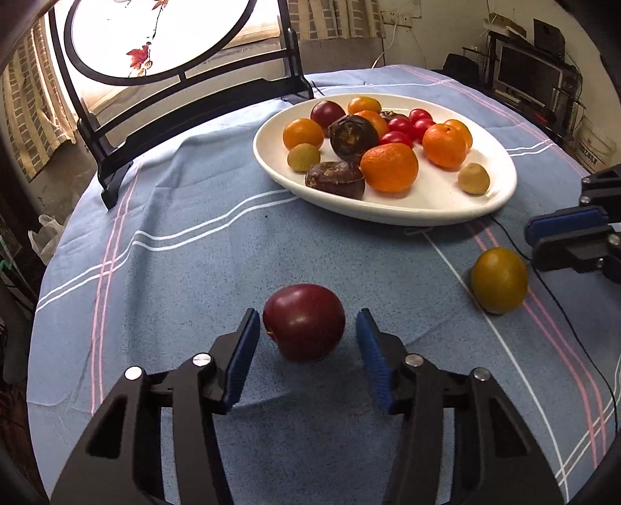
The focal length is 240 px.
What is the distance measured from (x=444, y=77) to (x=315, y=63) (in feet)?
2.133

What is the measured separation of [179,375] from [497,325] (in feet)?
0.543

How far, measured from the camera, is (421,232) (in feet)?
0.512

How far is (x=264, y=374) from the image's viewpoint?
0.373 feet

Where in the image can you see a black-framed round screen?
(163, 35)

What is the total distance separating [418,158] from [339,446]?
239mm

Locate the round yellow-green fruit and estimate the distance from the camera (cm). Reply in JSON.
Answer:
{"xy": [498, 280], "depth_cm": 9.8}

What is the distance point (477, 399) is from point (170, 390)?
10.0 cm

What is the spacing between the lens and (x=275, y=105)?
1.193ft

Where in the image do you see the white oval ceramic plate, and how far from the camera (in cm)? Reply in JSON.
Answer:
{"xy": [500, 175], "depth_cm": 15.5}

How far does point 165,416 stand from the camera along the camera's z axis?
0.096 meters

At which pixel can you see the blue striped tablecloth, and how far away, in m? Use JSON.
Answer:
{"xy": [186, 253], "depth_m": 0.172}

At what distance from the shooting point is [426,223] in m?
0.128

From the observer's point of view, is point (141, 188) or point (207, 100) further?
point (207, 100)

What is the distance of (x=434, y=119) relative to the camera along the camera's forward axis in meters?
0.242

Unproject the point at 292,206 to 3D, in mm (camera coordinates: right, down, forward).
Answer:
(-11, -39, 187)

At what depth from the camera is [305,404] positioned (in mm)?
102

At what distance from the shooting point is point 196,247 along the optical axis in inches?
6.89

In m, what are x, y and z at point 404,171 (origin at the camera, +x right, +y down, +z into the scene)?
(0.069, -0.060, 0.152)

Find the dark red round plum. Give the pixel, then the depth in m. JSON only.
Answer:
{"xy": [305, 320], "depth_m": 0.096}

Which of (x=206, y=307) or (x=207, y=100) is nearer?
(x=206, y=307)

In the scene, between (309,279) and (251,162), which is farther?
(251,162)
